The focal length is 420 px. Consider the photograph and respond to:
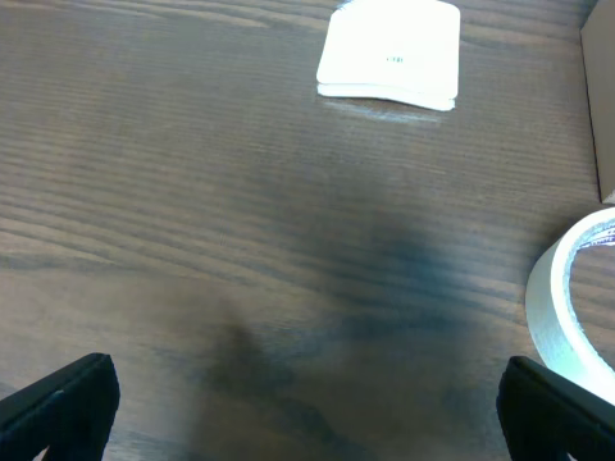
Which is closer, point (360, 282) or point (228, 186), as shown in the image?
point (360, 282)

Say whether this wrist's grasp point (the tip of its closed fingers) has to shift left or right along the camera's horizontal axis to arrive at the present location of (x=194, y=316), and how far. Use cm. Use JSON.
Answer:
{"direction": "left", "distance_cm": 4.9}

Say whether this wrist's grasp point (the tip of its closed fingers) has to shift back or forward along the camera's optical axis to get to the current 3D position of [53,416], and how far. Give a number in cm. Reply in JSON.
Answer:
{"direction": "back", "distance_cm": 2.1}

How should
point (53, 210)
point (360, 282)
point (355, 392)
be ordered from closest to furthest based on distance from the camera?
point (355, 392)
point (360, 282)
point (53, 210)

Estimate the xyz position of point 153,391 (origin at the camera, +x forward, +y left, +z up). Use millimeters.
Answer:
(170, 64, -66)

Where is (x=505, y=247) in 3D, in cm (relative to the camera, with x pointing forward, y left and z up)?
(19.6, -9.3, -0.8)

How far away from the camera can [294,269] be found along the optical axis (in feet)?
0.635

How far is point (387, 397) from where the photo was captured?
16.6 centimetres

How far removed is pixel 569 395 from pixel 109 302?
17.9 cm

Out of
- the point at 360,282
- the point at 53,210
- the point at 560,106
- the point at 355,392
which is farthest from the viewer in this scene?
the point at 560,106

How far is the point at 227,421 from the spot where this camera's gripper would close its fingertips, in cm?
8.6

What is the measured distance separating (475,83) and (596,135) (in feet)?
0.230

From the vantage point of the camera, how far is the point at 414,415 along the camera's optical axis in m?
0.163

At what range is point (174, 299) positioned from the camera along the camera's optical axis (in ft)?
0.618

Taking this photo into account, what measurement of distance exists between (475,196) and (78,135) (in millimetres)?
221

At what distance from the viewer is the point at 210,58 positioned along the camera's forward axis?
0.263 m

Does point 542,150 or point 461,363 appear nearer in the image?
point 461,363

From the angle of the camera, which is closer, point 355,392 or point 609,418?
point 609,418

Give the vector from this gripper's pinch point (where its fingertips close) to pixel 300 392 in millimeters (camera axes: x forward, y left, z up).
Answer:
(73, 1, -32)

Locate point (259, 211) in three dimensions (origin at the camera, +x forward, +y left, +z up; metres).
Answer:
(0.208, 0.024, 0.009)

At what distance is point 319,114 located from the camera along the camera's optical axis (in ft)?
0.780

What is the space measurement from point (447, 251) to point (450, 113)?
87 mm

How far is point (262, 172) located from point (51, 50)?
0.177 metres

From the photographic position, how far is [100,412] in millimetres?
91

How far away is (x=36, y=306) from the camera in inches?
7.41

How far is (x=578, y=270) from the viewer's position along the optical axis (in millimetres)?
189

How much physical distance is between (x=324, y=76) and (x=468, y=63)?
91 mm
